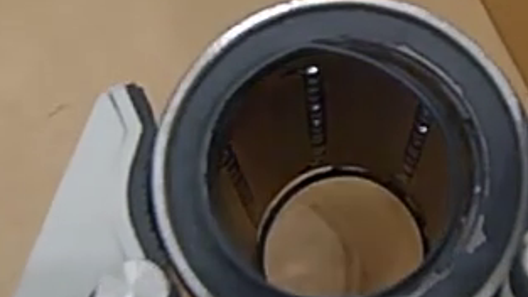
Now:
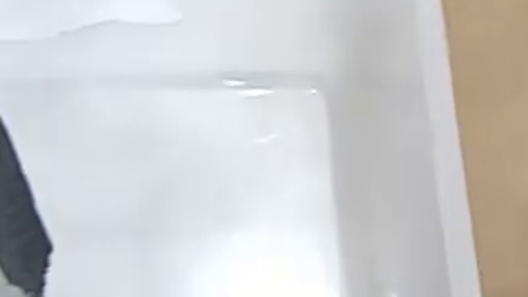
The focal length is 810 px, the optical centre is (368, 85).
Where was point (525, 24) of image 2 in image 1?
out of view
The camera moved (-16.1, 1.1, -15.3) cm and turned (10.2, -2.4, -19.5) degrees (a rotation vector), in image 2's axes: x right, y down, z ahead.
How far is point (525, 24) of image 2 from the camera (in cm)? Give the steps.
Match in image 1: out of view, so can't triangulate
Depth ≈ 35.6 cm
